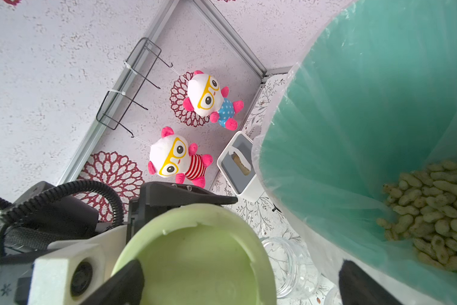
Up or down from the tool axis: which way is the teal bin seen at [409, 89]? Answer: up
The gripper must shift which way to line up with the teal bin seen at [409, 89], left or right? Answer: right
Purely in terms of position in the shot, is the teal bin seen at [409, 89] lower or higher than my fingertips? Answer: higher
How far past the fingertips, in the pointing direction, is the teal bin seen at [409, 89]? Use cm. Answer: 18.3
